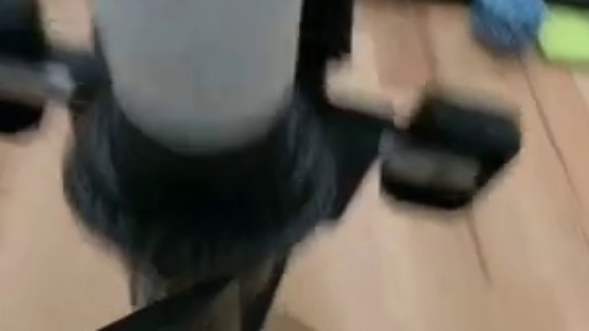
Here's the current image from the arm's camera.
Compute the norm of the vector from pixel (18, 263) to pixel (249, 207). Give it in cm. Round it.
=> 26 cm
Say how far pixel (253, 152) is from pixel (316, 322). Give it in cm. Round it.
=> 23 cm
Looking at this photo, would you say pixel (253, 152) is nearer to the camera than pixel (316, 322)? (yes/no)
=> yes
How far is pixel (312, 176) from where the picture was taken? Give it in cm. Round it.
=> 14 cm
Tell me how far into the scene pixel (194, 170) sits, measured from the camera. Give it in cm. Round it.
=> 13 cm
